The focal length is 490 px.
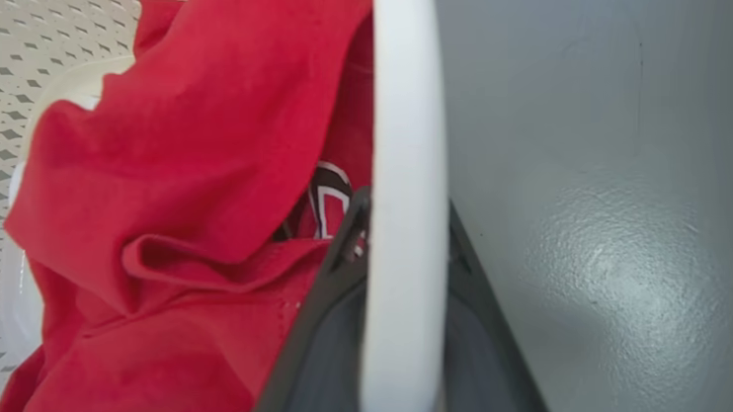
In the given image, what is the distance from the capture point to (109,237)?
15.3 cm

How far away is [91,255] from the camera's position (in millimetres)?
153

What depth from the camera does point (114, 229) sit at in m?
0.15

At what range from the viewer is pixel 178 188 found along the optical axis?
0.505ft

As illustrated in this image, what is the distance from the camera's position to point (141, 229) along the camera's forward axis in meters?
0.16

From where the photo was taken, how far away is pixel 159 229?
15.9 cm

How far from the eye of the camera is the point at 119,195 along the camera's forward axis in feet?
0.50

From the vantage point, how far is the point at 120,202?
0.15m
